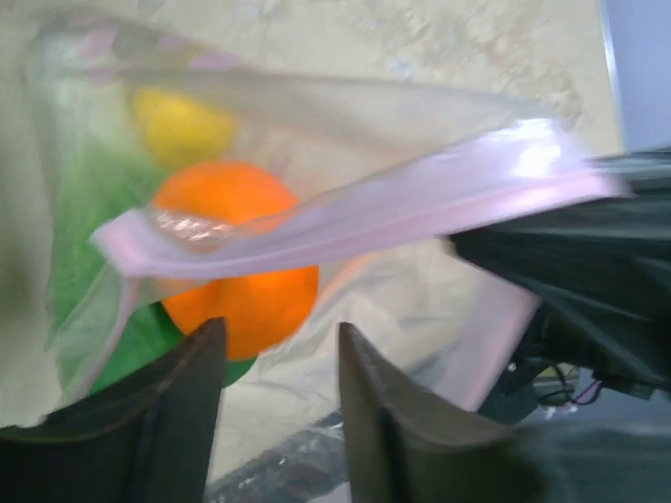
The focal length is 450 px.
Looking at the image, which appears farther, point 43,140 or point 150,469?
point 43,140

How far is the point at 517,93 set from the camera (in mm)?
534

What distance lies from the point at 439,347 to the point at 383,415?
435 mm

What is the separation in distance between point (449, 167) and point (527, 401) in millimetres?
546

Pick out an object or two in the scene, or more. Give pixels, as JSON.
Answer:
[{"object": "orange fruit", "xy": [257, 311]}]

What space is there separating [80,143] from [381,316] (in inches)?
11.84

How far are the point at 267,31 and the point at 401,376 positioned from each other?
1.172 feet

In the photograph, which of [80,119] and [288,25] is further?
[288,25]

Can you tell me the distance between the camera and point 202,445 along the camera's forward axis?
0.339 ft

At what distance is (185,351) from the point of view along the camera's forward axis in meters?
0.107

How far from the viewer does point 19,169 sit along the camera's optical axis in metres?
0.289

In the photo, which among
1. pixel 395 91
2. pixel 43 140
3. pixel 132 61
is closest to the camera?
pixel 43 140

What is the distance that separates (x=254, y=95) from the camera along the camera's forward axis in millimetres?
374

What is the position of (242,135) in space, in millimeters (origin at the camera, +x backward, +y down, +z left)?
(-367, -95, 77)

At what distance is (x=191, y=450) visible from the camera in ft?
0.303

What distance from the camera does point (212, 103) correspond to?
0.353 metres

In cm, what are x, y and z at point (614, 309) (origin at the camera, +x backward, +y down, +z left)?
(-11.3, 1.4, -6.7)

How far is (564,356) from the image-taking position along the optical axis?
52.9 centimetres
